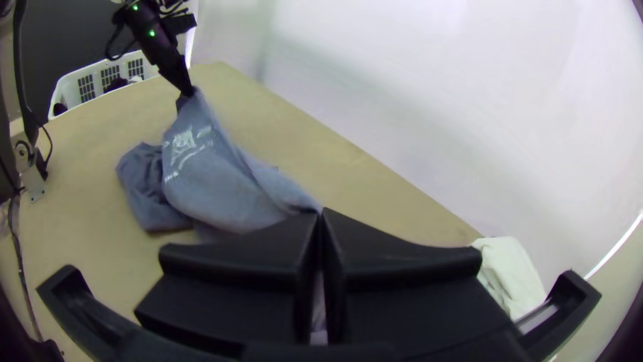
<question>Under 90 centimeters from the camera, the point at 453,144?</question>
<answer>Yes</answer>
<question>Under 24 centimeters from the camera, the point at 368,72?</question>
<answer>No</answer>
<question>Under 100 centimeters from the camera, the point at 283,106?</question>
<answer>Yes</answer>
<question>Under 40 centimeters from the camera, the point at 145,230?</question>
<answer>Yes</answer>
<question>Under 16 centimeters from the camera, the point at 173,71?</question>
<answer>No</answer>
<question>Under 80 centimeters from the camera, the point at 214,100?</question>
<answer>Yes</answer>
